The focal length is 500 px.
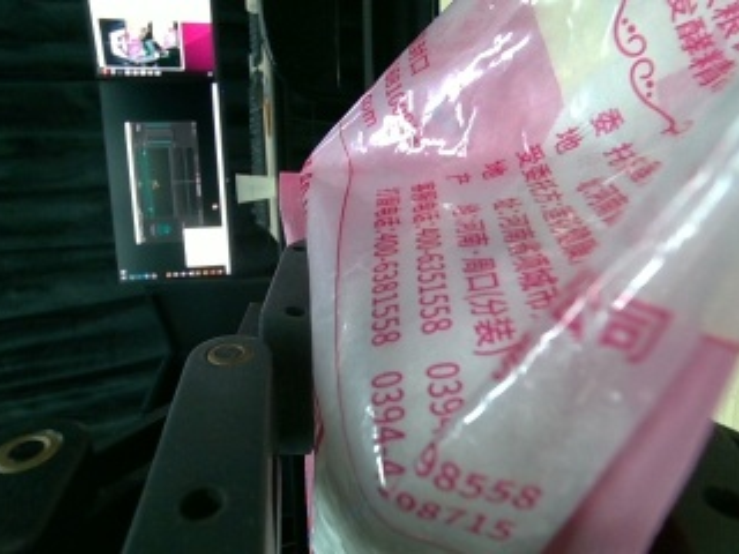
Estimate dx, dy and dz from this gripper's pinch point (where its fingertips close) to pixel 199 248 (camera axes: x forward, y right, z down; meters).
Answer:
(1.696, -0.624, -0.112)

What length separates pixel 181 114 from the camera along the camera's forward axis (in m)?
1.740

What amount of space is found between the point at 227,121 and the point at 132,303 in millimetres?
934

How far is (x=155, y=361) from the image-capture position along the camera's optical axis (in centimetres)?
220.3

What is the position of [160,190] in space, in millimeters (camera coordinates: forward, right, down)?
(1765, -741, -307)

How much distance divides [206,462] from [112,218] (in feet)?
6.387

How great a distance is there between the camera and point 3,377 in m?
2.156

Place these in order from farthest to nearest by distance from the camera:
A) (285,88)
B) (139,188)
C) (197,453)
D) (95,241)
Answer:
(95,241)
(139,188)
(285,88)
(197,453)

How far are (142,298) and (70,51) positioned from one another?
1.035 metres

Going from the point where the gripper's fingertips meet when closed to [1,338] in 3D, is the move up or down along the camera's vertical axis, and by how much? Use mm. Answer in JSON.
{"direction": "down", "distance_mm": 257}

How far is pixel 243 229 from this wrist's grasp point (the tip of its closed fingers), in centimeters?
178.0

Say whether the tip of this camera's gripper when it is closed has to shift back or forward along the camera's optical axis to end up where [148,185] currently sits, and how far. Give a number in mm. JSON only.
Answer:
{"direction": "forward", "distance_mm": 1646}

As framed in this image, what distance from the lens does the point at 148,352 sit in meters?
2.196

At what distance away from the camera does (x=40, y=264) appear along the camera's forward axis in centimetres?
210.2

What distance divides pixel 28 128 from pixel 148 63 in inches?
27.69

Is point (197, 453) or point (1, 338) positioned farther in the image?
point (1, 338)

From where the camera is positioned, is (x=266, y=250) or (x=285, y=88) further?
(x=266, y=250)

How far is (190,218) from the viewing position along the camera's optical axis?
1789 millimetres

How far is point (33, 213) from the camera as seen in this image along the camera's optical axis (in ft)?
6.784

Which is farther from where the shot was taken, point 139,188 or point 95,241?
point 95,241

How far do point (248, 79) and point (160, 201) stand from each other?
1.749 feet

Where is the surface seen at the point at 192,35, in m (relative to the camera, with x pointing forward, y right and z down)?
(1.718, -0.611, -0.834)

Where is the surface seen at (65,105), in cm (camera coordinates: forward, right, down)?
(201.3, -123.6, -70.0)

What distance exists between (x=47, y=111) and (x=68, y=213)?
41.3 cm

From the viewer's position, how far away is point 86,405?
220.6cm

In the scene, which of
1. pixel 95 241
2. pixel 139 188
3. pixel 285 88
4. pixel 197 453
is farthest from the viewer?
pixel 95 241

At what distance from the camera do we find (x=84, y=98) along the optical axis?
2.017m
